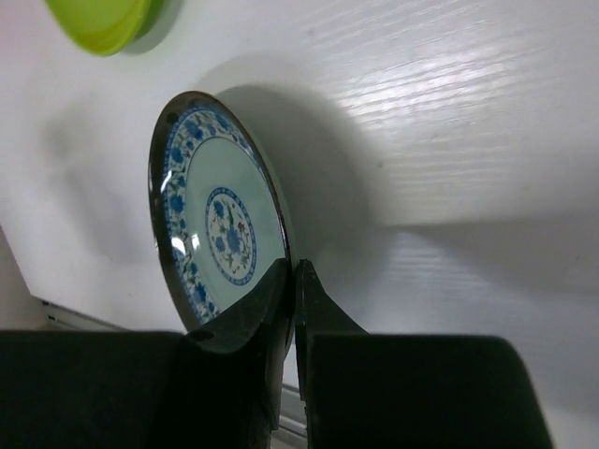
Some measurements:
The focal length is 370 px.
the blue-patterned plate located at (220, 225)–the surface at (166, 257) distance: 5.8 centimetres
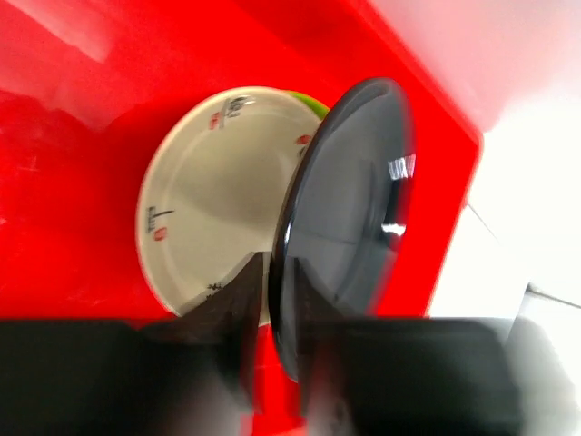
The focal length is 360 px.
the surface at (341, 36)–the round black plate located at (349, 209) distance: 12.3 centimetres
